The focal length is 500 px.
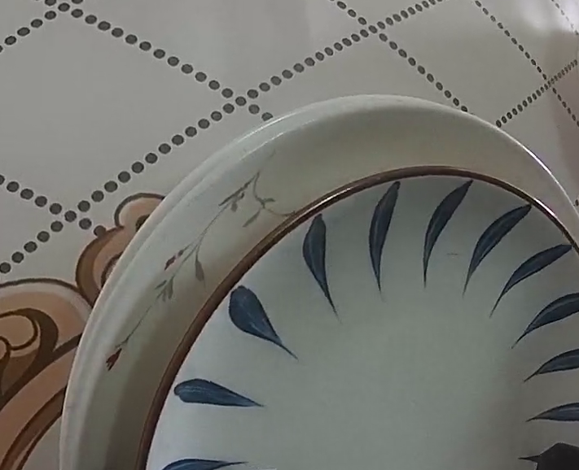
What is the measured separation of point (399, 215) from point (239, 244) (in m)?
0.054

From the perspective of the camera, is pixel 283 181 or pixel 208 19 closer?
pixel 283 181

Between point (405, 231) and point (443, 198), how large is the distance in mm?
15

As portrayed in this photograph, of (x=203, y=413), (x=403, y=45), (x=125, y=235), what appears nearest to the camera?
(x=203, y=413)

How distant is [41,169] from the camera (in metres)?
0.133

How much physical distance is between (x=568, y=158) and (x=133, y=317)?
0.748 feet

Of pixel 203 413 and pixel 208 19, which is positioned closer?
pixel 203 413

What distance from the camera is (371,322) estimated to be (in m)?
0.155

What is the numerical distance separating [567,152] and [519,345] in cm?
11.6

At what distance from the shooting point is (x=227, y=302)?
0.117 m

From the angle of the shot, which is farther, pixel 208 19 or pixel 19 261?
pixel 208 19

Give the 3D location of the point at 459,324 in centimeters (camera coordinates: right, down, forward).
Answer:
(6.1, 2.9, 16.9)

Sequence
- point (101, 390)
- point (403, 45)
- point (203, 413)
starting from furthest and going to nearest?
point (403, 45) > point (203, 413) > point (101, 390)

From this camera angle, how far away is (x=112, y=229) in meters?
0.141

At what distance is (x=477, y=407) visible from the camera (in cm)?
17.5

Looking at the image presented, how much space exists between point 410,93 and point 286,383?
0.119m

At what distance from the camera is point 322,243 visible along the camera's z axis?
13.3 cm

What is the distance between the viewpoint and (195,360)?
114mm

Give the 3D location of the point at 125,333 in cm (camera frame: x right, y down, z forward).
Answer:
(-3.5, 2.1, 10.1)

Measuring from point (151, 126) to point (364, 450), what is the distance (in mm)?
125

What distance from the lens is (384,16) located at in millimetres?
183

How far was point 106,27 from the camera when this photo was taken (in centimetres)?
14.1

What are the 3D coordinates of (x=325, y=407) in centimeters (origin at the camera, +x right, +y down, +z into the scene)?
(1.2, 5.3, 14.9)
